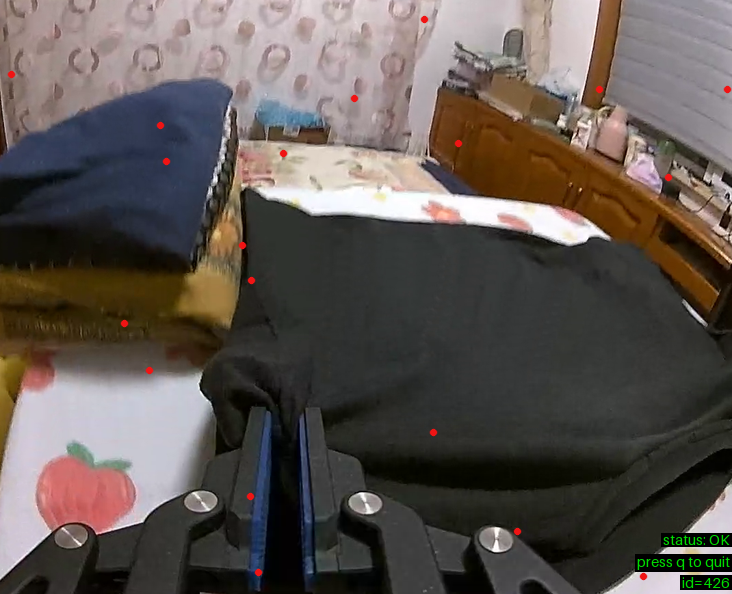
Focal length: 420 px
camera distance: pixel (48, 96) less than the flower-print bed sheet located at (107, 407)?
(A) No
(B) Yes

(A) No

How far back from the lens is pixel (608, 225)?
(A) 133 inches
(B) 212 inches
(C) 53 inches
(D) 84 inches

(C) 53 inches

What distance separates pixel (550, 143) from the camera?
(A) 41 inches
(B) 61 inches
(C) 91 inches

(B) 61 inches

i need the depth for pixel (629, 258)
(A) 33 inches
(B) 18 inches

(B) 18 inches

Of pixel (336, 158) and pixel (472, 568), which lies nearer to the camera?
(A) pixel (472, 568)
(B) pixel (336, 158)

(A) pixel (472, 568)

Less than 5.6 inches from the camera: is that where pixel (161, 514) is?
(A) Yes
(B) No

(A) Yes

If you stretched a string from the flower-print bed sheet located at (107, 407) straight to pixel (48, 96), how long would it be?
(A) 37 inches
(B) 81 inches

(B) 81 inches

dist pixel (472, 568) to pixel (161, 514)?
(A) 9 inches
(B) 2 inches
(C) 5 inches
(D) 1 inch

(B) 2 inches

